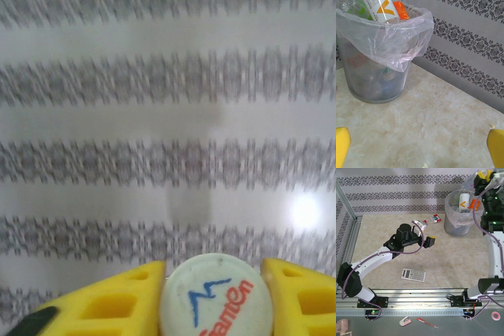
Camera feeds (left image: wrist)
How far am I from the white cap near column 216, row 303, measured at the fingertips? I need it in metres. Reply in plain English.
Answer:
Distance from the claw tips to the white cap near column 216, row 303 is estimated at 0.024 m.
